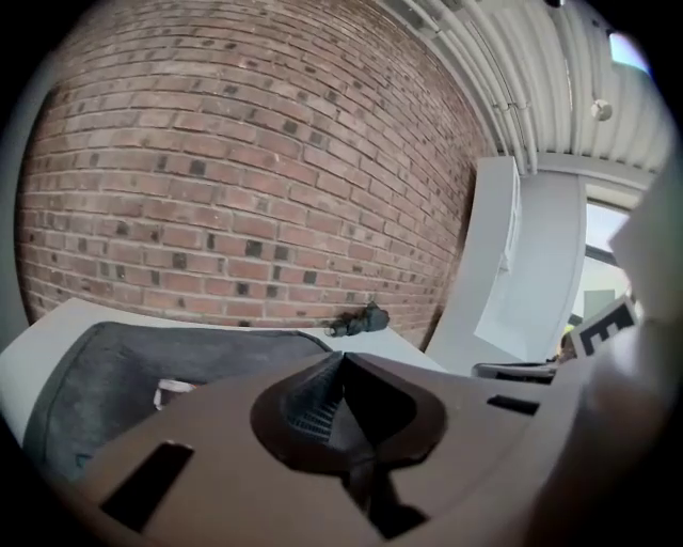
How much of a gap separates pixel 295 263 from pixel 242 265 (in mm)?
148

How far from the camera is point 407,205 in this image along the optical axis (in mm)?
627

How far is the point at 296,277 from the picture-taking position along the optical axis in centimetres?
48.3

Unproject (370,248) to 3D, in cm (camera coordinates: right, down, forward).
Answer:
(11.4, -9.4, 59.4)

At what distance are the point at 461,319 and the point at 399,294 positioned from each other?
54.2 cm

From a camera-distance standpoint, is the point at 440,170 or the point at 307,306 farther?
the point at 440,170

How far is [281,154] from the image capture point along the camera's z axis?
0.359m

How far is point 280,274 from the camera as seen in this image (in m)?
0.456

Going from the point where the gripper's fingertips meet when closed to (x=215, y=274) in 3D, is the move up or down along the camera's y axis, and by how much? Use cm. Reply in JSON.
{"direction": "up", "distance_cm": 5.2}

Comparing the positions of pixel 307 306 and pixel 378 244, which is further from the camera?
pixel 378 244

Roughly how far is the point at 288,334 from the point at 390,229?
20.91 inches

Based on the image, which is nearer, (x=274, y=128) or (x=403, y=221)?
(x=274, y=128)

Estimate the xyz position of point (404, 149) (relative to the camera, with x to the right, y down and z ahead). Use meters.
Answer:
(0.266, -0.514, 0.541)

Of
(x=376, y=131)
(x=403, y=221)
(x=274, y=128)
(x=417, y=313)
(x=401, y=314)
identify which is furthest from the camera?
(x=417, y=313)

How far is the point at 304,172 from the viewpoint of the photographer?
0.405 metres

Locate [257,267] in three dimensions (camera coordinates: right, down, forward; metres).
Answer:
(-0.230, -0.016, 0.419)

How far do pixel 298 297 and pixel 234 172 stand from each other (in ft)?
1.311

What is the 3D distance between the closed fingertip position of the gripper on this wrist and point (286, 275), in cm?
39.7

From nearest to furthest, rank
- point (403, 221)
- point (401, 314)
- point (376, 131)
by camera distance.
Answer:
point (376, 131), point (403, 221), point (401, 314)

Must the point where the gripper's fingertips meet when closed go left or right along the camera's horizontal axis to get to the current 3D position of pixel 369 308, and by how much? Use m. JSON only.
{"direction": "right", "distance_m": 0.103}

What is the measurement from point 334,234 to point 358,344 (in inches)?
14.49

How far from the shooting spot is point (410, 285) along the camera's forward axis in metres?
0.788

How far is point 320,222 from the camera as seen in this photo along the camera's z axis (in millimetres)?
473

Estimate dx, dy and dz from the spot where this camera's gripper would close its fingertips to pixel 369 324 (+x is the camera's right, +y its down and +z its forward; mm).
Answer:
(101, 135, 466)

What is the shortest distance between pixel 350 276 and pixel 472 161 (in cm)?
128.5

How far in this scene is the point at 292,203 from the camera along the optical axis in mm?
417

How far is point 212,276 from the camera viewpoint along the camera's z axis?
1.193 ft
